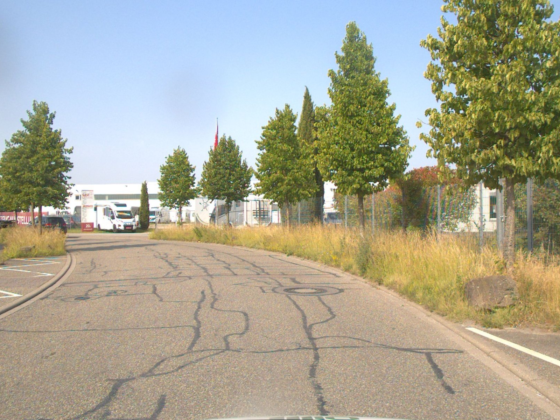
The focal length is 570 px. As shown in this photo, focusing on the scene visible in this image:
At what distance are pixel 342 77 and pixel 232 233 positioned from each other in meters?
13.3

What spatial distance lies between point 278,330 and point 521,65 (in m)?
5.14

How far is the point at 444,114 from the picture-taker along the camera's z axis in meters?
9.21

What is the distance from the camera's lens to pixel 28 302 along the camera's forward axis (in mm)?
10236

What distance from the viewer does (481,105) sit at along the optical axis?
7.86 m

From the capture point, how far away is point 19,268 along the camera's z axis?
1566 centimetres

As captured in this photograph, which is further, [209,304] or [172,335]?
[209,304]

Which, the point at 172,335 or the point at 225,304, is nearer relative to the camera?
the point at 172,335

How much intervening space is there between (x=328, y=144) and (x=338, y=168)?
1364 mm

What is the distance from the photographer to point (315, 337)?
6.79m

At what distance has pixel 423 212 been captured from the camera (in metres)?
18.8

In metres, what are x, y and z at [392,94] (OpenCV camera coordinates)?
(3.21, -3.15, 16.13)

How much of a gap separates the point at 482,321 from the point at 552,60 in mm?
3833

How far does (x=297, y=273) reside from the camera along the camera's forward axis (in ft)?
45.9

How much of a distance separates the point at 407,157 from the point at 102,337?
10911mm

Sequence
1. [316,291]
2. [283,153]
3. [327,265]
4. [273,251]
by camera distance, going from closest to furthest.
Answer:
[316,291]
[327,265]
[273,251]
[283,153]

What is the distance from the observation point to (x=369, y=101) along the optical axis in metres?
15.3

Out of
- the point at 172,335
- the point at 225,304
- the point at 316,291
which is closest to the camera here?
the point at 172,335

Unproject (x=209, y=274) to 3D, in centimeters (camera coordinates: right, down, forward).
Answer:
(-170, 148, 1360)

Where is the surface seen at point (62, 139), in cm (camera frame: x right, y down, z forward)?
(-881, -272, 2299)

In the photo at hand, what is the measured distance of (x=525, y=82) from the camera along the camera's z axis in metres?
8.31

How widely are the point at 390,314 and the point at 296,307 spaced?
5.03 feet

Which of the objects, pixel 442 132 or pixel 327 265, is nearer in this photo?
pixel 442 132
